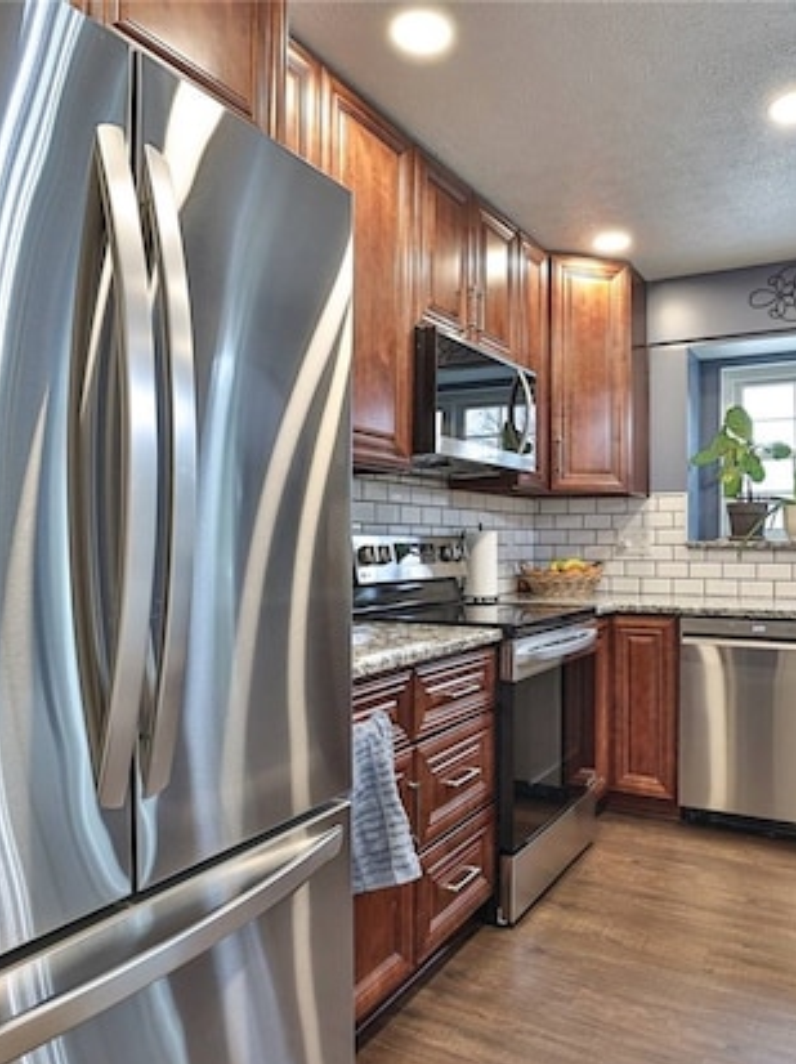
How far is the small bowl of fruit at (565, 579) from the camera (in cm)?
364.8
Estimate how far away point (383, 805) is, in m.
1.641
